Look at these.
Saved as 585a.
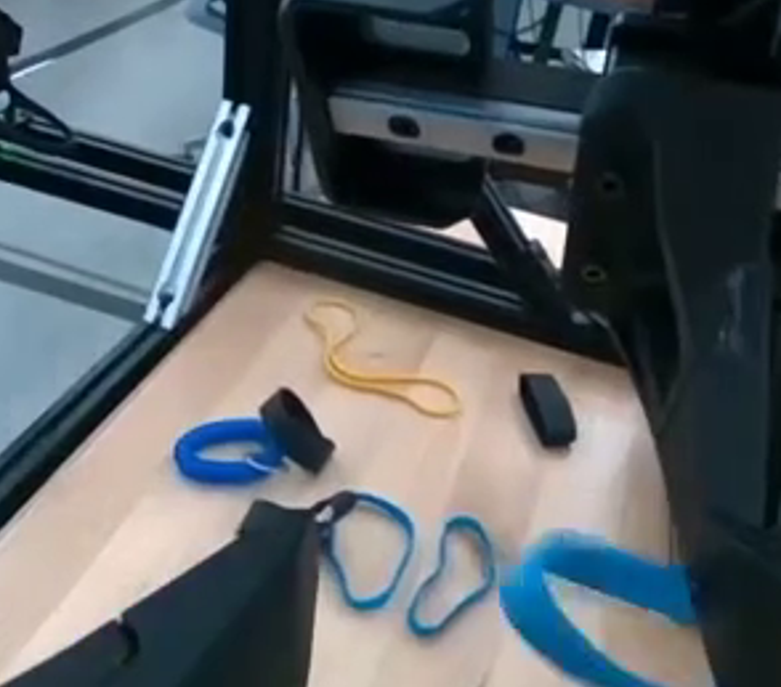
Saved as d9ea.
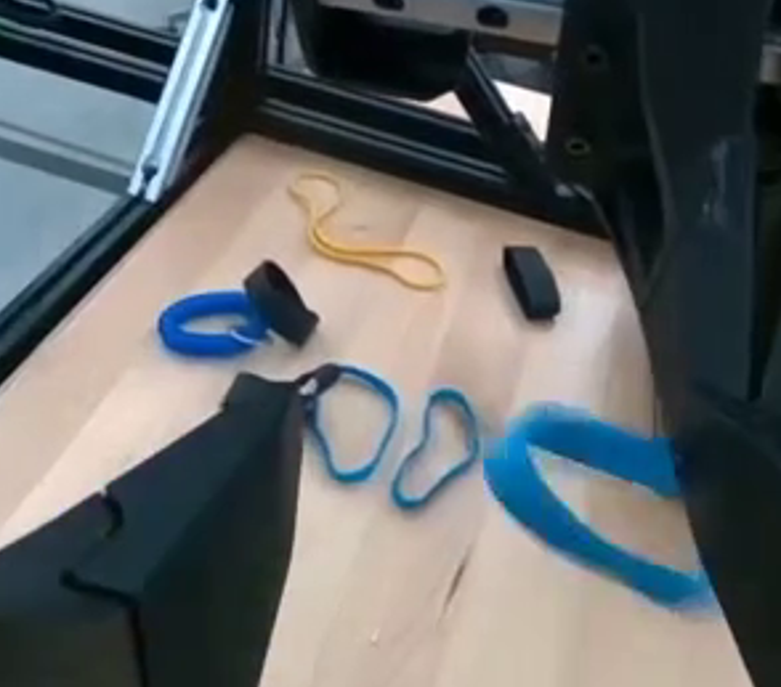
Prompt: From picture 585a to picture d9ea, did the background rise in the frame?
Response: Yes

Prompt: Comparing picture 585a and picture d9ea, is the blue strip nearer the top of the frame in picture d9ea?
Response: Yes

